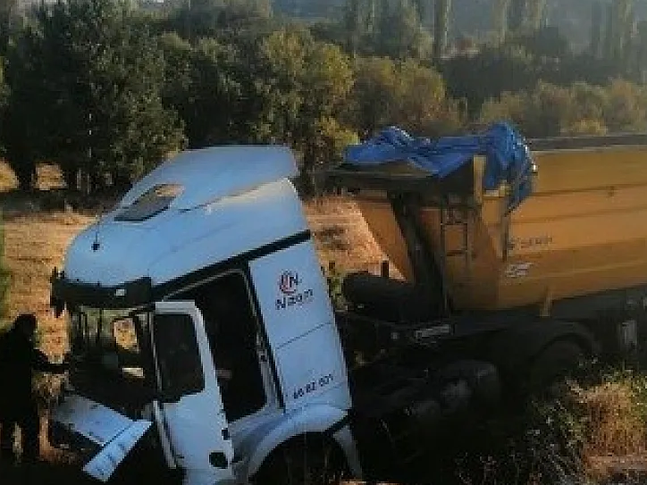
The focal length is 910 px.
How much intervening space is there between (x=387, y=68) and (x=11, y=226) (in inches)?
789

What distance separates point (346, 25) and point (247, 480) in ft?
182

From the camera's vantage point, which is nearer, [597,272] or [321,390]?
[321,390]

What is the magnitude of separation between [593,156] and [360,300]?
271 centimetres

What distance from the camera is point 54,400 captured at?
8484 millimetres

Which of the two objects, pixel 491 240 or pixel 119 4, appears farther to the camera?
pixel 119 4

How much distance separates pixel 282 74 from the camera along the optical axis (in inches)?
1131

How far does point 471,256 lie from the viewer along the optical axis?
8.31m

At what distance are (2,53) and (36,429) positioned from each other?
4011cm

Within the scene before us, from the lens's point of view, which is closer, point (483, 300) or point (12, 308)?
point (483, 300)

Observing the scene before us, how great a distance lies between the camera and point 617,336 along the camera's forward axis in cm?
943

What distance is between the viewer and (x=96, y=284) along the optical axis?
6631 mm

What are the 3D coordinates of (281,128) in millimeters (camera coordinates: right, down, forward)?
(-1316, -3567, 28433)

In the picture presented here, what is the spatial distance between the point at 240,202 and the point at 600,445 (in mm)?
3479

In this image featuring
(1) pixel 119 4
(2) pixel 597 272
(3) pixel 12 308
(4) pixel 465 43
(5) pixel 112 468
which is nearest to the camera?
(5) pixel 112 468

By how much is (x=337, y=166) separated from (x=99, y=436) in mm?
3602

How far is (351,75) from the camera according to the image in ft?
107

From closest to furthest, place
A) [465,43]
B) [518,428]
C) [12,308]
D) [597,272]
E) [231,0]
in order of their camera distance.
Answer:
[518,428] < [597,272] < [12,308] < [465,43] < [231,0]

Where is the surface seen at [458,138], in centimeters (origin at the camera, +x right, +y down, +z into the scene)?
(123, -94, 816)

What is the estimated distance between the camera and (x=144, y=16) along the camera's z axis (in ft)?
103

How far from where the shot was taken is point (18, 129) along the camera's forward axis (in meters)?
25.7

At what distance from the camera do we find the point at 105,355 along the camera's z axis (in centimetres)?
709

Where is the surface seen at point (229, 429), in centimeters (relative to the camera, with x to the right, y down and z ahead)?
(-69, 138, 671)
